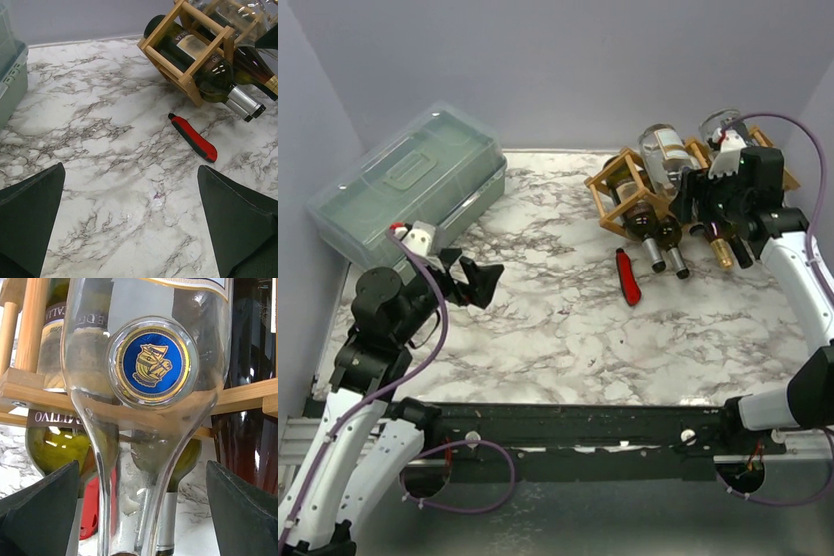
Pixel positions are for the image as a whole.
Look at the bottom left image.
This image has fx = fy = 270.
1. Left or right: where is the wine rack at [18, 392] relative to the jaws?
Left.
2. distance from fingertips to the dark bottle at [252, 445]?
0.10 m.
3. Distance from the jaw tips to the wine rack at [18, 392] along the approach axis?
0.03 m.
